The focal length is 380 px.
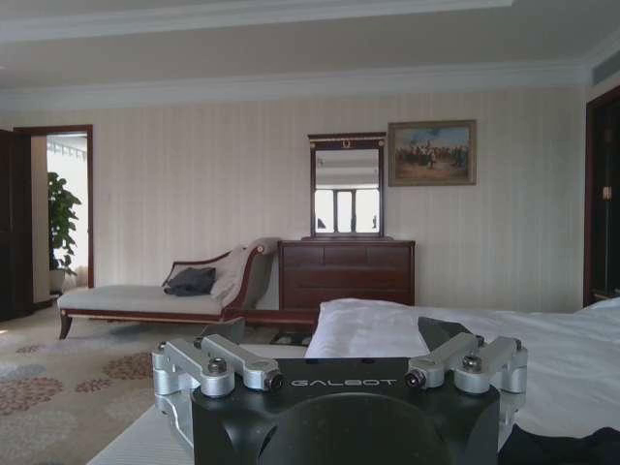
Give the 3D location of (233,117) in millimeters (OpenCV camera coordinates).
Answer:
(-782, -1209, 3844)

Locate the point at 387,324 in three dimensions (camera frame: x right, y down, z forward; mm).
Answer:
(274, 314, 1382)

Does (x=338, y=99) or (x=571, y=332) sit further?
(x=338, y=99)

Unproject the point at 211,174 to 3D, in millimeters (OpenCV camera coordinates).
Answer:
(-1017, -638, 3887)

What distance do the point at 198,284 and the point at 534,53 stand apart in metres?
3.553

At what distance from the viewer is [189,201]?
3.922 m

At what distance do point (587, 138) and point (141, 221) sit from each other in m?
4.334

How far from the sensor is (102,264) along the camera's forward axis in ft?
13.291

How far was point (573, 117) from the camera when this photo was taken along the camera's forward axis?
135.28 inches

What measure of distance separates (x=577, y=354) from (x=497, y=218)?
2.740 metres

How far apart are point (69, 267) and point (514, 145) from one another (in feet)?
18.394

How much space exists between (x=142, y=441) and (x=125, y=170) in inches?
143.00

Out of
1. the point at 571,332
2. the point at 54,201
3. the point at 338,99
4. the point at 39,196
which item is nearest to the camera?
the point at 571,332

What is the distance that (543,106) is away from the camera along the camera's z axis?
3468 mm

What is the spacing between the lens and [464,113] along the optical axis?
3.561m

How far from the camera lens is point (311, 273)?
3.291 m

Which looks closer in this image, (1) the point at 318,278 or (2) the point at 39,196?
(1) the point at 318,278

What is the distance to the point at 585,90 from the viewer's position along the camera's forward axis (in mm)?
3401

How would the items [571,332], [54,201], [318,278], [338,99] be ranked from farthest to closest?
[54,201] > [338,99] > [318,278] > [571,332]

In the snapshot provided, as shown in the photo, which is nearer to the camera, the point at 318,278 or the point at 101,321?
the point at 318,278

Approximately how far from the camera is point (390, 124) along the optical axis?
364.0 cm

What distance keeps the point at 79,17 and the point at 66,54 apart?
0.512m

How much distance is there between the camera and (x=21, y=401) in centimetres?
214.4
